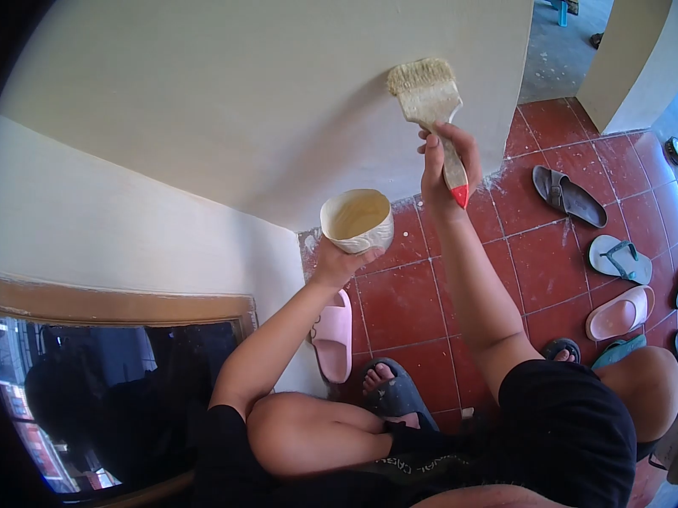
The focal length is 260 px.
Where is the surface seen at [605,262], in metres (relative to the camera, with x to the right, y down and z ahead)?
(0.627, 0.028, 0.372)

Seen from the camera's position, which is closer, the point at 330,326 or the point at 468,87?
the point at 468,87

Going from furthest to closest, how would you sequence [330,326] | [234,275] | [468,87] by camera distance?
[330,326] > [234,275] > [468,87]

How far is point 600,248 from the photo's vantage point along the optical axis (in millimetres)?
390

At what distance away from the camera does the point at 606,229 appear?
38.9 centimetres

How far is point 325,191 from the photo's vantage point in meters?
0.569

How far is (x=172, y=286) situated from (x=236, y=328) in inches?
6.90

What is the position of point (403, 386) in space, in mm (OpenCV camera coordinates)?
(144, 316, 547)

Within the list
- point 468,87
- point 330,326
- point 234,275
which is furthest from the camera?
point 330,326

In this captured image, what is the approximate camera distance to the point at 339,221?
0.411 meters

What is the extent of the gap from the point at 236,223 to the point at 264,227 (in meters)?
0.105

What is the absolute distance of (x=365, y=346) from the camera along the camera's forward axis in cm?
64.4

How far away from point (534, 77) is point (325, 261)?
87.2 cm

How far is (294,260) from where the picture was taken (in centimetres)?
70.6

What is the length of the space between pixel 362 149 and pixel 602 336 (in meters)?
0.713

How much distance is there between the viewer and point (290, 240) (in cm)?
70.7

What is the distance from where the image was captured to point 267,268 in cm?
59.5

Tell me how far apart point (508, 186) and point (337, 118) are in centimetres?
48.0

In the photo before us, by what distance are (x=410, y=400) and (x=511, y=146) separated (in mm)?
702

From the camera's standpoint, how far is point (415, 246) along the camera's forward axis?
62.0 cm

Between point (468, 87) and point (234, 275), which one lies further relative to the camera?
point (234, 275)

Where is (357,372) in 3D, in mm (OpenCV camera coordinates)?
(41, 306, 620)
